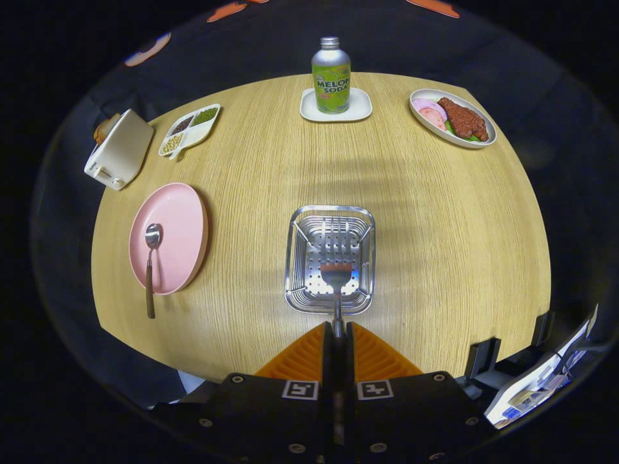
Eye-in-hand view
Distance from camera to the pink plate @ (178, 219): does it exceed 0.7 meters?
no
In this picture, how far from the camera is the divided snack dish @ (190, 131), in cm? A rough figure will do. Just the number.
38
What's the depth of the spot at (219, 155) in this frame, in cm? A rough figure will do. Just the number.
36
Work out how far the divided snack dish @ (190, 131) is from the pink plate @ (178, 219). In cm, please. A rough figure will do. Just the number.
26
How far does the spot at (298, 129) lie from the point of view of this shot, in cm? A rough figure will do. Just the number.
34
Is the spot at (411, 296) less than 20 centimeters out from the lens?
no
